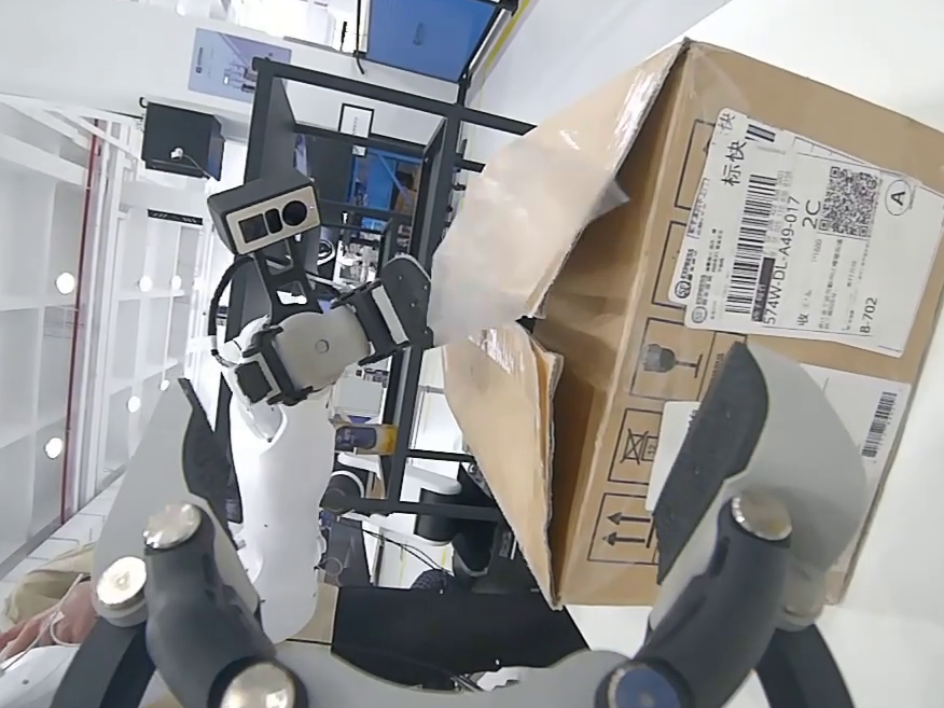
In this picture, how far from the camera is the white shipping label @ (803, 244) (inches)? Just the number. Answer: 8.6
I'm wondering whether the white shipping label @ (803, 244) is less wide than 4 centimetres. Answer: no
